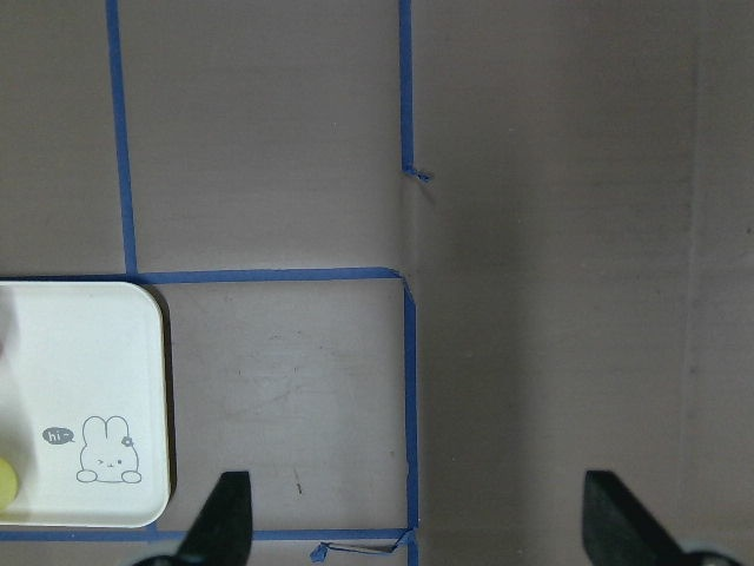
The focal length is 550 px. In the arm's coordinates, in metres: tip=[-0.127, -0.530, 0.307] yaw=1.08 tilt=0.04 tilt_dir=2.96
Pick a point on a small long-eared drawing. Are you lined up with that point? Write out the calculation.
Small long-eared drawing: pixel (108, 453)
Where the gripper would land: (402, 324)
Error right in the image ~ -0.266 m
Error up in the image ~ -0.111 m
Image right, in the arm's axes = (cos(yaw), sin(yaw)) = (cos(1.08), sin(1.08)) = (0.471, 0.882)
Image up, in the arm's axes = (-sin(yaw), cos(yaw)) = (-0.882, 0.471)
Move = error right * image right + error up * image up = -0.266 * (0.471, 0.882) + (-0.111) * (-0.882, 0.471) = (-0.027, -0.287) m
Target = tip + move = (-0.127, -0.530) + (-0.027, -0.287) = (-0.154, -0.817) m
Length of the move = sqrt((-0.027)**2 + (-0.287)**2) = 0.288 m
Lined up (within 0.02 m)? 0.288 >= 0.02, so no
